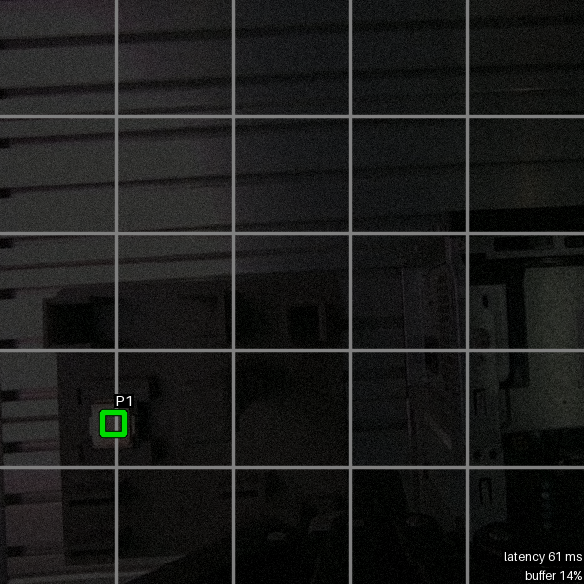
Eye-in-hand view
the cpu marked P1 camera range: 14 inches
